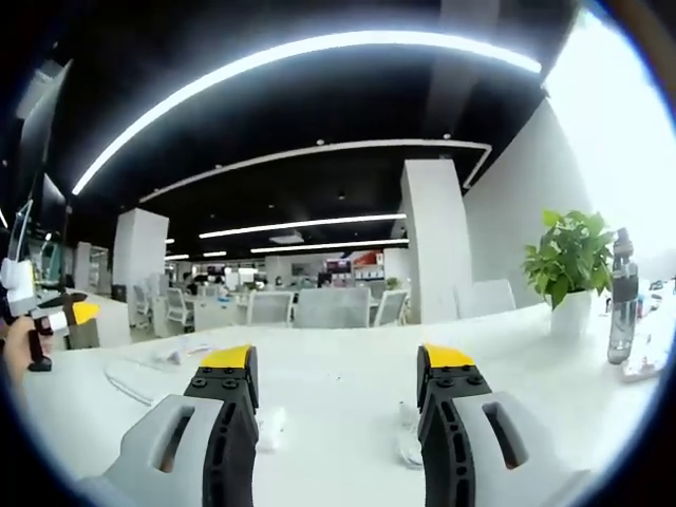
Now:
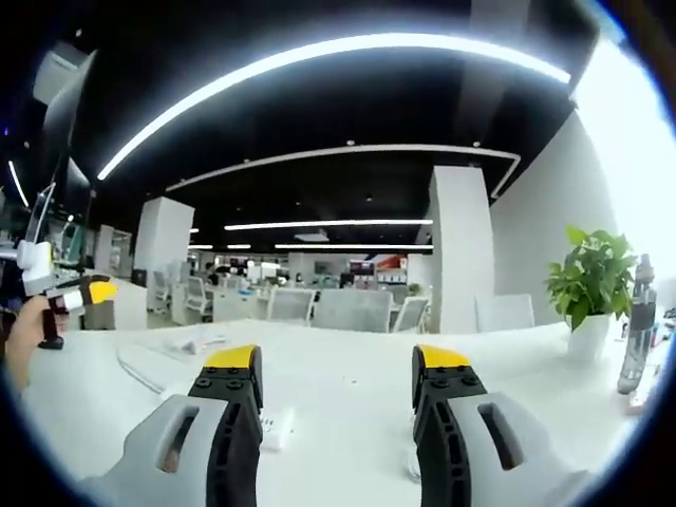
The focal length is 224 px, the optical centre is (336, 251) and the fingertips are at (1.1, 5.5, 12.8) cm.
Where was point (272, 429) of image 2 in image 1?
[262, 430]
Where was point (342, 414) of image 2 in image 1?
[332, 410]
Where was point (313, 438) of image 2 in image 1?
[305, 437]
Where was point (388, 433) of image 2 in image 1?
[378, 424]
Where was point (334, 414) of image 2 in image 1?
[324, 411]
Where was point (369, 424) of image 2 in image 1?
[359, 417]
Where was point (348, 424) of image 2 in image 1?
[338, 419]
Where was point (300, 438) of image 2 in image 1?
[293, 438]
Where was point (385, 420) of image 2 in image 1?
[375, 413]
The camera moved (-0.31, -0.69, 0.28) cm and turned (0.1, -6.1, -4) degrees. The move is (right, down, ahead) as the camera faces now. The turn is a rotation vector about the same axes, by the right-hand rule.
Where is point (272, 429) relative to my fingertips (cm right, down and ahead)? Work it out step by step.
In image 1: (262, 430)
Lens distortion: too large to triangulate
Depth ≈ 23.2 cm
Right of the camera ≈ -9.0 cm
Down from the camera ≈ 25.2 cm
From the fingertips = (right, down, depth) - fingertips = (-9.0, 25.2, 23.2) - (1.1, 5.5, 12.8) = (-10.1, 19.7, 10.4) cm
Would the fingertips close on that exact spot? no
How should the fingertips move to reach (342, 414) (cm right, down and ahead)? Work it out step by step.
In image 1: (332, 410)
Lens distortion: too large to triangulate
Depth ≈ 29.4 cm
Right of the camera ≈ 1.0 cm
Down from the camera ≈ 26.5 cm
From the fingertips = (right, down, depth) - fingertips = (1.0, 26.5, 29.4) - (1.1, 5.5, 12.8) = (-0.1, 21.0, 16.6) cm
Would the fingertips close on that exact spot? no
